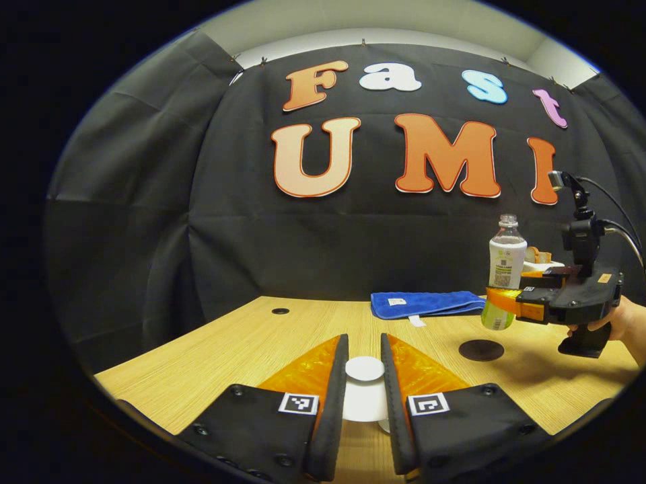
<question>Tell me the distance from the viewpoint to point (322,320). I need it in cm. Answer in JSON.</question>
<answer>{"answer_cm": 56.0}</answer>
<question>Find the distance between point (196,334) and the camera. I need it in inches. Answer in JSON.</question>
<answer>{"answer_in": 16.0}</answer>
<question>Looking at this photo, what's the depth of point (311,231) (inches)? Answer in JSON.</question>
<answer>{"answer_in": 27.3}</answer>
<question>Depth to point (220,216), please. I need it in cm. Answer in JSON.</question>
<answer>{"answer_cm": 71.8}</answer>
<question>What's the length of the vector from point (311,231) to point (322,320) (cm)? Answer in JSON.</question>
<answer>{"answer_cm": 31.4}</answer>
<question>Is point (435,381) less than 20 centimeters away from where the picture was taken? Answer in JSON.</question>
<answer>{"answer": true}</answer>
